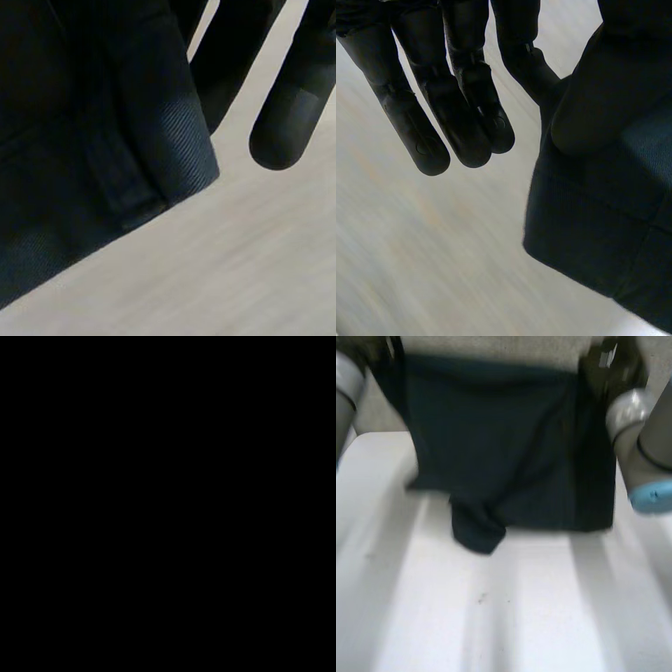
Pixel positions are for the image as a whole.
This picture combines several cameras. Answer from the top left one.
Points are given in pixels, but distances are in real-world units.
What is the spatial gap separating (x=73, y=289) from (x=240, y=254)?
0.658 feet

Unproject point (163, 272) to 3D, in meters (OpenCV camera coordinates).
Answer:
(-0.006, 0.121, 0.543)

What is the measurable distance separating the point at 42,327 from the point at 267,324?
262mm

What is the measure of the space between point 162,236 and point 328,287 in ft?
0.628

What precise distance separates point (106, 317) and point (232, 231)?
18.1 centimetres

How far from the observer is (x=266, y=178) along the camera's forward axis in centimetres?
52.2

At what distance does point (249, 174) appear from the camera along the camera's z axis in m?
0.524

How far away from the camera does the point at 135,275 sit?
1.790 ft

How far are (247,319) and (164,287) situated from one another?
3.91 inches

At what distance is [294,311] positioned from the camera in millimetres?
527

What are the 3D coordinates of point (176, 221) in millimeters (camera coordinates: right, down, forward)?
(9, 62, 542)

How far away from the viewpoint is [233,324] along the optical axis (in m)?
0.533

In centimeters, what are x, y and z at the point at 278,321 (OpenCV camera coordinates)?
(12.2, 17.1, 52.9)

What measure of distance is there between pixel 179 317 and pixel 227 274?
7.6 centimetres

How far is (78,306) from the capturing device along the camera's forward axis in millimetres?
547

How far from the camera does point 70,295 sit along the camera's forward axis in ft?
1.793

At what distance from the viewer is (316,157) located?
1.687 feet

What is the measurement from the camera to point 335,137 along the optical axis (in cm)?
51.1
